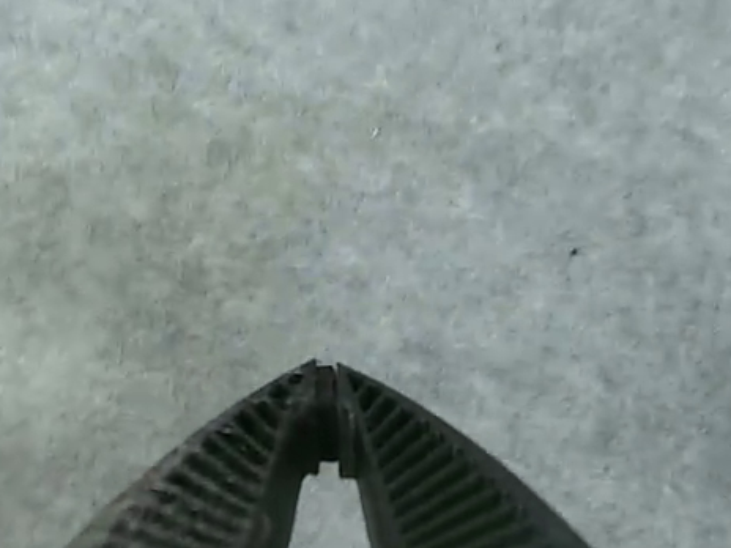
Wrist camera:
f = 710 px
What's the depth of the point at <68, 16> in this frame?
12.7 in
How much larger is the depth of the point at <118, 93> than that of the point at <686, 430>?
2.0 in
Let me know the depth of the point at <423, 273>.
11.2 in
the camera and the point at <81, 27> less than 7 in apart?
Nope
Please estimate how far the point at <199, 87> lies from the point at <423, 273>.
5.0 in
